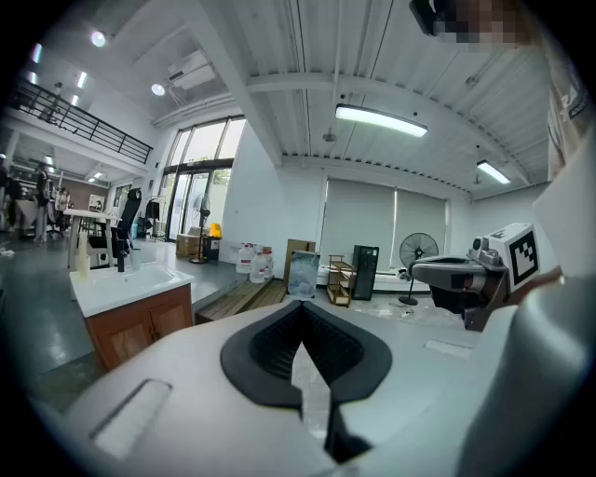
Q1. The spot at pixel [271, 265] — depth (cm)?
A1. Approx. 270.7 cm

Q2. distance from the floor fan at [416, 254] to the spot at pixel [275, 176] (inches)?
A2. Approx. 136.9 in

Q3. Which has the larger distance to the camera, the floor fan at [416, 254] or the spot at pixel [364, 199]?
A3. The spot at pixel [364, 199]

